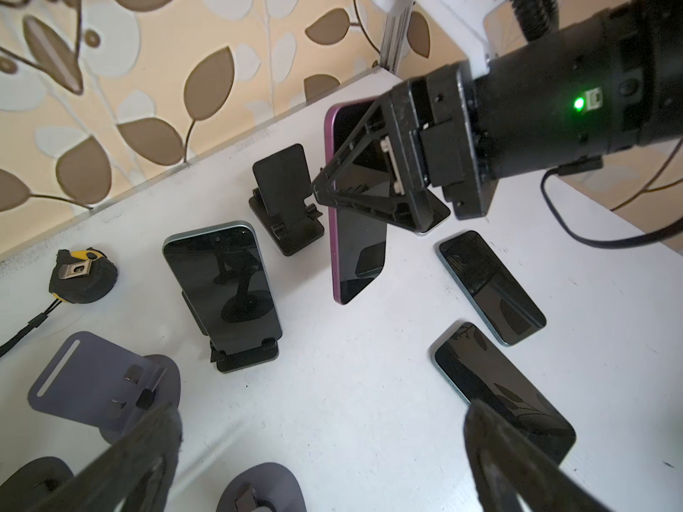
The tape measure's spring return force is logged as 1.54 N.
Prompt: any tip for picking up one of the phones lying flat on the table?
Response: Grip it gently by its side edges and avoid pressing on the screen.

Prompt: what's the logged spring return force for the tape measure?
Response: 1.54 N

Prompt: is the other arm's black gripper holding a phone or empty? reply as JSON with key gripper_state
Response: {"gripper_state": "holding a phone"}

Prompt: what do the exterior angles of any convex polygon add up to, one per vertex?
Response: They always add up to 360 degrees.

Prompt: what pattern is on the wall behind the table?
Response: brown and white leaves on beige

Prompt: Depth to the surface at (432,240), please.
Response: 42.9 cm.

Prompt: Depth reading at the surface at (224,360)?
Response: 31.6 cm.

